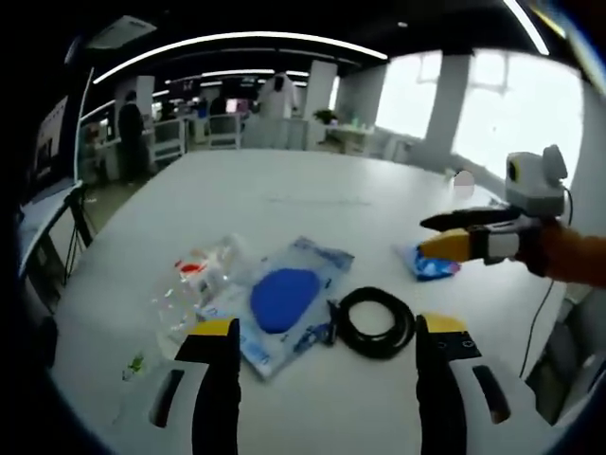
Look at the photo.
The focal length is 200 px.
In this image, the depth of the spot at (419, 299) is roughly 11.3 in.
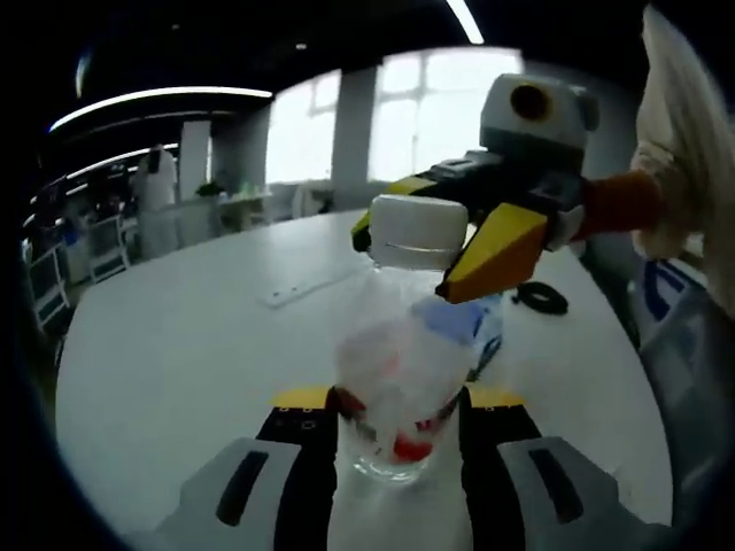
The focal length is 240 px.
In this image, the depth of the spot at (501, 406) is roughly 3.2 in.
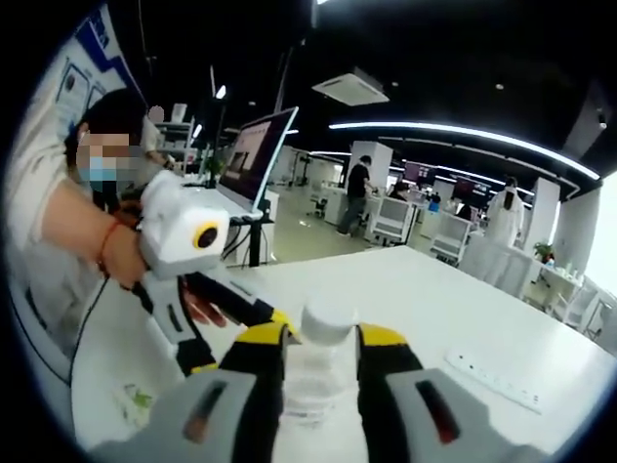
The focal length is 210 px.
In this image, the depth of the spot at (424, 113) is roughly 116.6 in.
